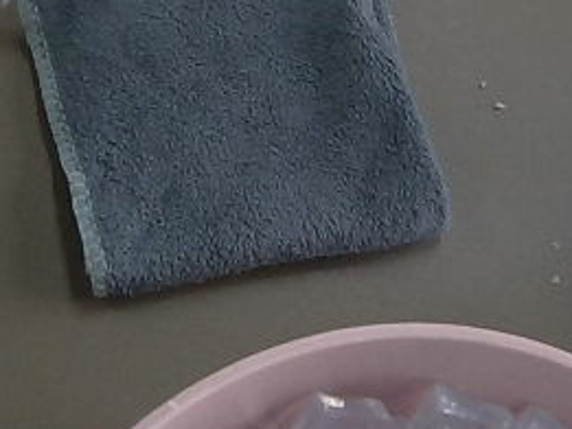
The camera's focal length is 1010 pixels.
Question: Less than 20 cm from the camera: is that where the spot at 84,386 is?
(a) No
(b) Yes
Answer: a

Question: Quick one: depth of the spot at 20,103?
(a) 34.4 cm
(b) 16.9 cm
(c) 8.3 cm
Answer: a

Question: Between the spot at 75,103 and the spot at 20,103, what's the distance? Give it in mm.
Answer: 21 mm

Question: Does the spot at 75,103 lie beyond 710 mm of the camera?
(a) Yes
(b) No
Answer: b

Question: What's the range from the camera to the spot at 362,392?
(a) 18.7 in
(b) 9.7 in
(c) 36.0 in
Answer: b

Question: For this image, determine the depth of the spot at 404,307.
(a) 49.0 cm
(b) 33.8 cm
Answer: b

